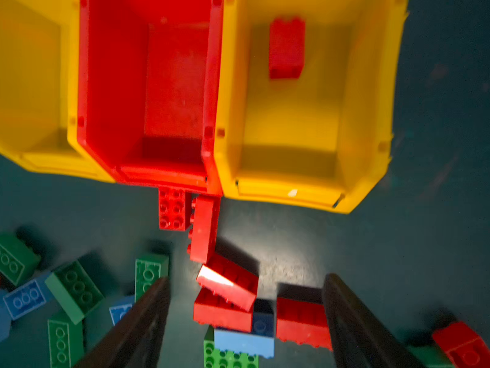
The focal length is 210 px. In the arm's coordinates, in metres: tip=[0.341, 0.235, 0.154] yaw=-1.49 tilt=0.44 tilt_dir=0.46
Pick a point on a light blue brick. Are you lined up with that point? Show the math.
Light blue brick: at (255, 343)
Spot straight below the gripper: (257, 212)
Error right in the image ≈ 0.000 m
Error up in the image ≈ -0.124 m
Image right, in the arm's axes = (cos(yaw), sin(yaw)) = (cos(-1.49), sin(-1.49)) = (0.081, -0.997)
Image up, in the arm's axes = (-sin(yaw), cos(yaw)) = (0.997, 0.081)
Move = error right × image right + error up × image up = 0.000 × (0.081, -0.997) + (-0.124) × (0.997, 0.081) = (-0.124, -0.010) m
Target = tip + move = (0.341, 0.235) + (-0.124, -0.010) = (0.217, 0.225) m
Length of the move = √((-0.124)² + (-0.010)²) = 0.124 m
Lined up (within 0.02 m)? 0.124 ≥ 0.02, so no
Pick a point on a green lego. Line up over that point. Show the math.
Green lego: at (6, 252)
Spot straight below the gripper: (257, 212)
Error right in the image ≈ -0.327 m
Error up in the image ≈ -0.057 m
Image right, in the arm's axes = (cos(yaw), sin(yaw)) = (cos(-1.49), sin(-1.49)) = (0.081, -0.997)
Image up, in the arm's axes = (-sin(yaw), cos(yaw)) = (0.997, 0.081)
Move = error right × image right + error up × image up = -0.327 × (0.081, -0.997) + (-0.057) × (0.997, 0.081) = (-0.083, 0.321) m
Target = tip + move = (0.341, 0.235) + (-0.083, 0.321) = (0.258, 0.556) m
Length of the move = √((-0.083)² + 0.321²) = 0.332 m
Lined up before the move (within 0.02 m)? 0.332 ≥ 0.02, so no
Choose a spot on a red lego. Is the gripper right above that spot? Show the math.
Red lego: at (302, 322)
Spot straight below the gripper: (257, 212)
Error right in the image ≈ 0.047 m
Error up in the image ≈ -0.097 m
Image right, in the arm's axes = (cos(yaw), sin(yaw)) = (cos(-1.49), sin(-1.49)) = (0.081, -0.997)
Image up, in the arm's axes = (-sin(yaw), cos(yaw)) = (0.997, 0.081)
Move = error right × image right + error up × image up = 0.047 × (0.081, -0.997) + (-0.097) × (0.997, 0.081) = (-0.093, -0.055) m
Target = tip + move = (0.341, 0.235) + (-0.093, -0.055) = (0.248, 0.180) m
Length of the move = √((-0.093)² + (-0.055)²) = 0.108 m
Lined up (within 0.02 m)? 0.108 ≥ 0.02, so no
